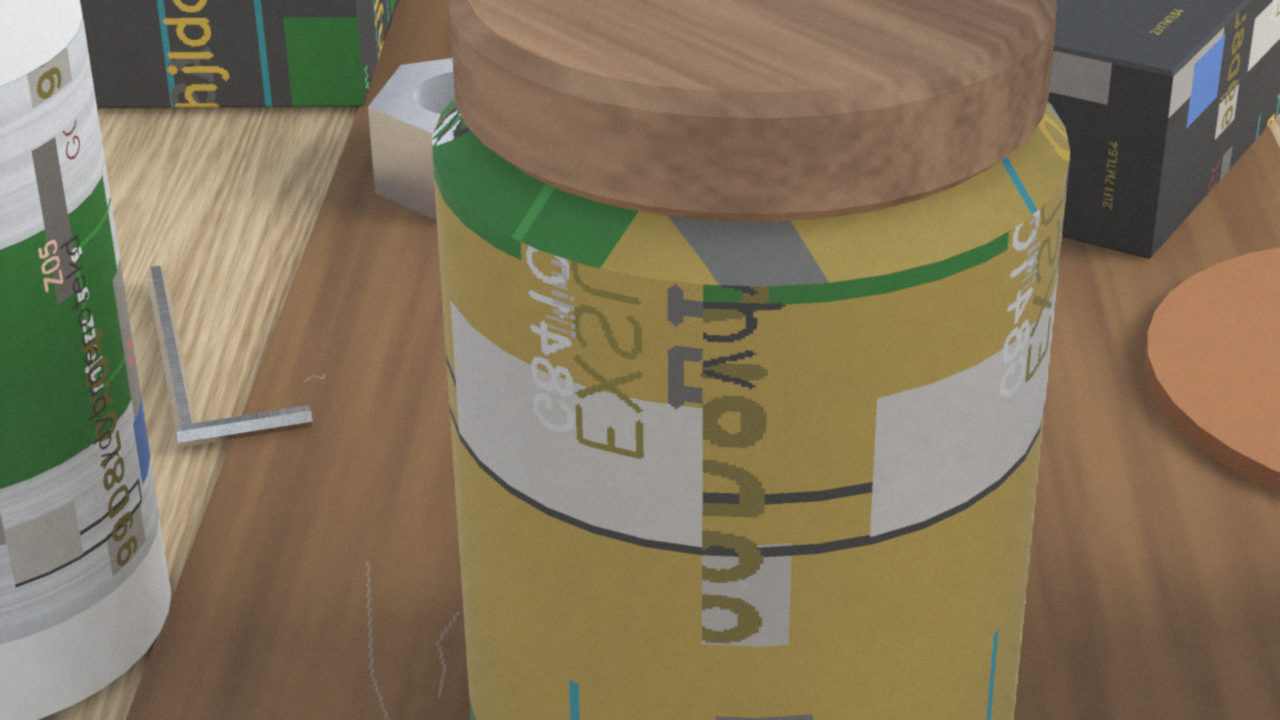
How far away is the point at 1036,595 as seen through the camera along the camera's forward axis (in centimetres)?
34.0

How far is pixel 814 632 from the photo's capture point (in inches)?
9.98

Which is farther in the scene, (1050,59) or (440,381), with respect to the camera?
(440,381)

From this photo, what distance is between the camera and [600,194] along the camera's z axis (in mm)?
232

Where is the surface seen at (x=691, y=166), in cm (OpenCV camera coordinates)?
(0.5, -2.0, 22.6)

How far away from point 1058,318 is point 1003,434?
16.5cm

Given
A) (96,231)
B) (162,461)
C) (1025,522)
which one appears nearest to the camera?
(1025,522)

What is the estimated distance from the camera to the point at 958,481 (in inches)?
9.91

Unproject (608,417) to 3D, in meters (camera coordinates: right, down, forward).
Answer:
(-0.004, 0.006, 0.242)

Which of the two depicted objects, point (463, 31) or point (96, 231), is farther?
point (96, 231)

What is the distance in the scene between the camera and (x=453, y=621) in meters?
0.337

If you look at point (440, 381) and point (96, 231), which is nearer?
point (96, 231)

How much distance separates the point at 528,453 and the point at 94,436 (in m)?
0.084

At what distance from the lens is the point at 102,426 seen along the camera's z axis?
30.8 cm

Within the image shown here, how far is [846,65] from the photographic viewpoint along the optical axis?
0.750ft

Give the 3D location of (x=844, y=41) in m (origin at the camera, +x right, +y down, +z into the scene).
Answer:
(0.022, -0.034, 0.234)

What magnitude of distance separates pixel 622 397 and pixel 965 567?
5.0 cm

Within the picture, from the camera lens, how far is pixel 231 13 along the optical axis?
489 mm

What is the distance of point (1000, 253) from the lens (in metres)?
0.239

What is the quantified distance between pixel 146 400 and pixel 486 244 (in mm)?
170

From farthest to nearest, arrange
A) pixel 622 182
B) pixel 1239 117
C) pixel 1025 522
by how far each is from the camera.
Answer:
pixel 1239 117, pixel 1025 522, pixel 622 182

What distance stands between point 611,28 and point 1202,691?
14.6cm

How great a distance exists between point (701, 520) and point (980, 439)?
0.112 feet
